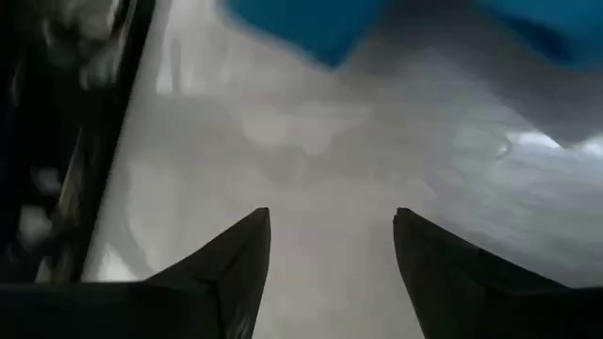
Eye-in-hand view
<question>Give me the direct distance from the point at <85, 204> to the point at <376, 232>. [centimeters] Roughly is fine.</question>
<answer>31 centimeters</answer>
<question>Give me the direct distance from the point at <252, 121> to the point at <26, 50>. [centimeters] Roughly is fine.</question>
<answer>23 centimeters</answer>
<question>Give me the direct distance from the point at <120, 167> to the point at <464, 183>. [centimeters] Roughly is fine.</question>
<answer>33 centimeters</answer>
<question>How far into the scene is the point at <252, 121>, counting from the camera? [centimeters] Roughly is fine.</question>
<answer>21 centimeters</answer>
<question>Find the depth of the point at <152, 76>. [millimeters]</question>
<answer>316 millimeters</answer>
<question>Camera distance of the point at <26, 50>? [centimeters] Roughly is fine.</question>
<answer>27 centimeters</answer>
